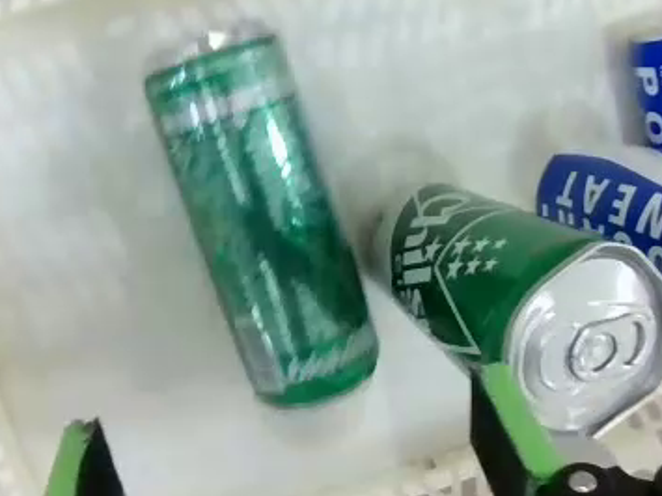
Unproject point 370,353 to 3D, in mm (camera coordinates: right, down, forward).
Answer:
(15, 39, 249)

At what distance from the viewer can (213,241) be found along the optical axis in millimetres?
227

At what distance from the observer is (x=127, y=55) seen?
0.24 metres

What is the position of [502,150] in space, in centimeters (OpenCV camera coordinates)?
(7.3, -4.1, 27.7)

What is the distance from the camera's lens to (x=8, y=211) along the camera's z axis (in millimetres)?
247

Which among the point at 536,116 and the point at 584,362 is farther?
the point at 536,116

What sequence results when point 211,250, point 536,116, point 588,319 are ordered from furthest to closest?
point 536,116 > point 211,250 > point 588,319

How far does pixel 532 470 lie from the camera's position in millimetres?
104

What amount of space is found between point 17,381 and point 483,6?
0.830 ft

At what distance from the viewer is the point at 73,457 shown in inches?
4.70

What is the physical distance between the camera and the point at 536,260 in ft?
0.57

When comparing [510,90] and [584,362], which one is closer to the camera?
[584,362]

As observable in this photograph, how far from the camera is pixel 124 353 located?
0.27 meters

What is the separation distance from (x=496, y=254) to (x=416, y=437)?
0.456 ft

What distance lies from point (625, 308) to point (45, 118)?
0.704 feet

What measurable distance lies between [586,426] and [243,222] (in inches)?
4.93

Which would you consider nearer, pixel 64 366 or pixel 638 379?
pixel 638 379

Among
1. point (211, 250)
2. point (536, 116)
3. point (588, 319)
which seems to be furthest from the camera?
point (536, 116)

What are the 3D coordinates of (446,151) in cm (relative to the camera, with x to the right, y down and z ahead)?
(4.8, -3.9, 27.3)

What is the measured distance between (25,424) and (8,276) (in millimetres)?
68

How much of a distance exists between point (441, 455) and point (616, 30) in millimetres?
210

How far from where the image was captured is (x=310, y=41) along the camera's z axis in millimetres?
254

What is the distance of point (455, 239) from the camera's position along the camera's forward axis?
211 mm
